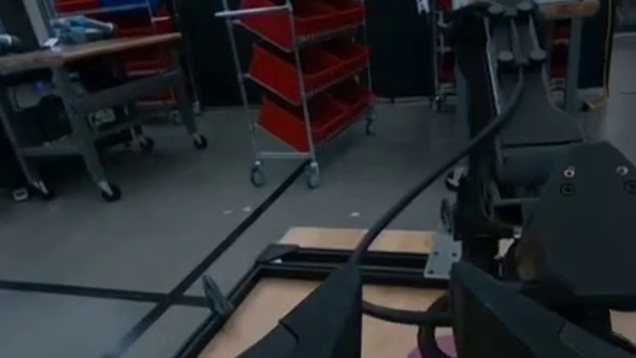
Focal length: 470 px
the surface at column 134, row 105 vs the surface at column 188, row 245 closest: the surface at column 188, row 245
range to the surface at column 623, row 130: 11 feet
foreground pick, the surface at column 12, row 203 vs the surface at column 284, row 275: the surface at column 284, row 275
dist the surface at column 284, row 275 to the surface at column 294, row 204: 7 feet
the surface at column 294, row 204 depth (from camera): 10 feet
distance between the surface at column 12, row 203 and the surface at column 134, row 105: 4 feet
